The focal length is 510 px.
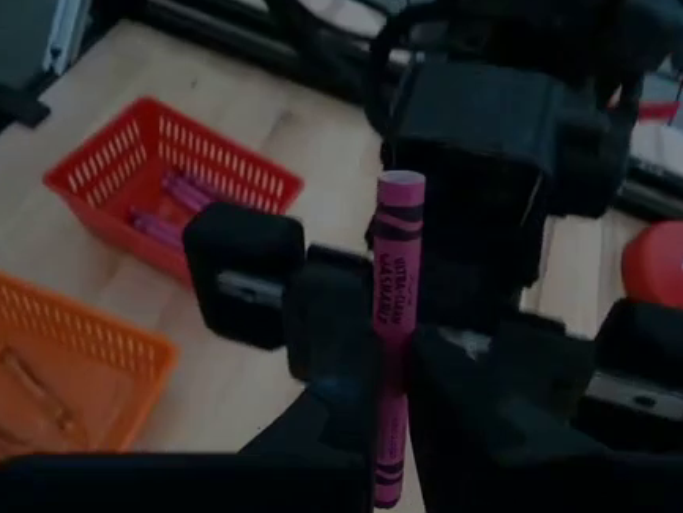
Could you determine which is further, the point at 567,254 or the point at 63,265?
the point at 567,254

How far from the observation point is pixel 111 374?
0.338 meters

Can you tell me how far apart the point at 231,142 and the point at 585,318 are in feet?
1.107

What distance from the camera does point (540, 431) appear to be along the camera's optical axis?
0.063 metres

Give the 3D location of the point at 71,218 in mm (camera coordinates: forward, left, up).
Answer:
(396, 209, 29)

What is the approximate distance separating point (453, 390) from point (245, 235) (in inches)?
4.64

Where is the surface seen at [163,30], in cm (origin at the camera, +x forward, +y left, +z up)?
(53.0, 18.4, 23.3)

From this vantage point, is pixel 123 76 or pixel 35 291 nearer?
pixel 35 291

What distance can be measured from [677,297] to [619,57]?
0.363m

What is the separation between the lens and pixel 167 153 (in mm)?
428

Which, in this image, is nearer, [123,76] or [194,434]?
[194,434]

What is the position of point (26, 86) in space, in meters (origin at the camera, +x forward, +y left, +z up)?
(0.451, 0.279, 0.151)

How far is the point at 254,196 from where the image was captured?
417 mm

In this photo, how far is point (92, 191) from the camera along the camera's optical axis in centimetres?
38.5

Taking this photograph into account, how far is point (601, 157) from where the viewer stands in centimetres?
13.8

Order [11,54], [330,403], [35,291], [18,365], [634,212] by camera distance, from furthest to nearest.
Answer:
[634,212]
[11,54]
[18,365]
[35,291]
[330,403]

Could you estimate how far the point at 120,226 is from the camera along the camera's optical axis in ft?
1.147

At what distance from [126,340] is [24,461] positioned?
301mm

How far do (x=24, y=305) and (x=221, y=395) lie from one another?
0.136 meters

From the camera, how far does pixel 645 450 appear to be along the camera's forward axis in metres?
0.171

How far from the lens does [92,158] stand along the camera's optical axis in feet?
1.231

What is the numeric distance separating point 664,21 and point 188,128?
12.96 inches

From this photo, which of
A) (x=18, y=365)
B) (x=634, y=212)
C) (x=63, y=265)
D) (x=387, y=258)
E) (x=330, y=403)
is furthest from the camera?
(x=634, y=212)
